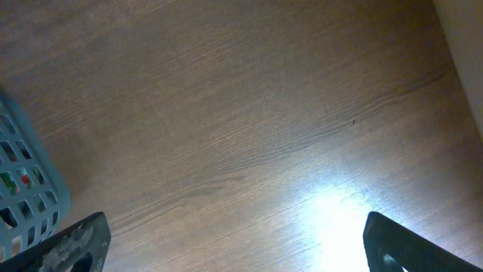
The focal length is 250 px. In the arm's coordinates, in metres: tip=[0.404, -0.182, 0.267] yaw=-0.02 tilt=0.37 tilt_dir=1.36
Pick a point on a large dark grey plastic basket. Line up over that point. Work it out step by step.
Large dark grey plastic basket: pixel (34, 207)
Spot straight below the gripper: (226, 147)
Gap right in the image ≈ -0.222 m
Gap up in the image ≈ -0.059 m
Image right, in the arm's axes = (cos(yaw), sin(yaw)) = (cos(-0.02), sin(-0.02)) = (1.000, -0.020)
Image up, in the arm's axes = (-sin(yaw), cos(yaw)) = (0.020, 1.000)
Move = gap right × image right + gap up × image up = -0.222 × (1.000, -0.020) + (-0.059) × (0.020, 1.000) = (-0.223, -0.055) m
New position = tip + move = (0.404, -0.182) + (-0.223, -0.055) = (0.181, -0.237) m
Length of the move = √((-0.223)² + (-0.055)²) = 0.230 m
Lined up already (within 0.02 m)? 0.230 ≥ 0.02, so no
